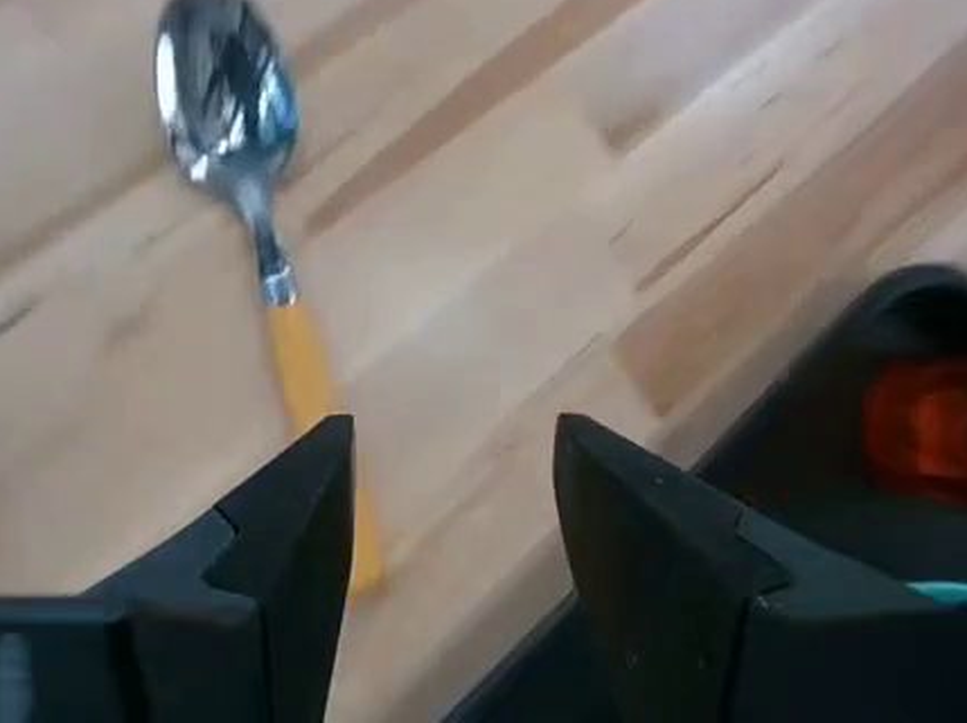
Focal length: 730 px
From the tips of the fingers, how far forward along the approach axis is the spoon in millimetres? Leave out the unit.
133
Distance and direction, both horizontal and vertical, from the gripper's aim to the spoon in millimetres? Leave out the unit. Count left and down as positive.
62, -48
